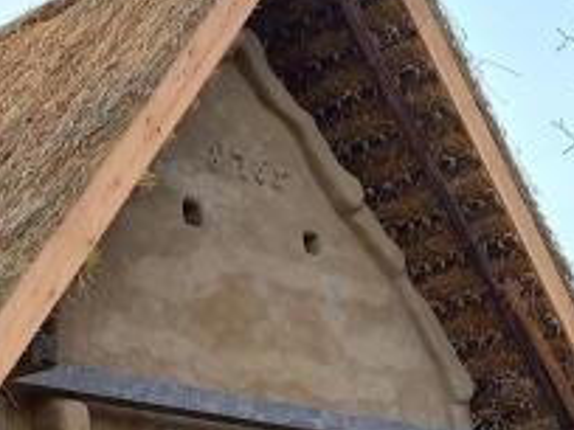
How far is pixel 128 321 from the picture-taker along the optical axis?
6573 millimetres

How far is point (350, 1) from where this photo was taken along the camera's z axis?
7601mm

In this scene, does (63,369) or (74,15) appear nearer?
(63,369)

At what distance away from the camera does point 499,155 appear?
7.78 metres

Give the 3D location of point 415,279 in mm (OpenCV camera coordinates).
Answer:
(733, 378, 8559)

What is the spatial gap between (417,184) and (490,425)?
1.69 m

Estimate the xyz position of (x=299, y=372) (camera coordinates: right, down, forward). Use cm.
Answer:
(6, 81, 746)

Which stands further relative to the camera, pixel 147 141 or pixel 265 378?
pixel 265 378

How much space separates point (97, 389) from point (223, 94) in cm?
212

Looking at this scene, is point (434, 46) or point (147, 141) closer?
point (147, 141)

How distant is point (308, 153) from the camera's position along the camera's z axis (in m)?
8.04

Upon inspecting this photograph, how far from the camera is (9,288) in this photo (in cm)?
511

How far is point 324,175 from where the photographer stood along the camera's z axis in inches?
319

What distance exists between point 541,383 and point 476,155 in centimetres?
161

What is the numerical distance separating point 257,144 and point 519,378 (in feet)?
7.32

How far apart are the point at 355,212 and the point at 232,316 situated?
1318mm

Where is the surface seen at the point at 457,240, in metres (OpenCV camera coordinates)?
(0.94, 0.15, 8.31)

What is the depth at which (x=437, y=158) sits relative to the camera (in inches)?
318

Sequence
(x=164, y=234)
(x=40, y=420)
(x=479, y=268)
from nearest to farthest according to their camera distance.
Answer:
(x=40, y=420), (x=164, y=234), (x=479, y=268)

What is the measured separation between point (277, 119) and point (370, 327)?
1252 millimetres

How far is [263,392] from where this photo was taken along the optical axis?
23.6 feet

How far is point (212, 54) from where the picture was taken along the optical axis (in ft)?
20.9

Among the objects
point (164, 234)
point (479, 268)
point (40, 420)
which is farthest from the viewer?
point (479, 268)
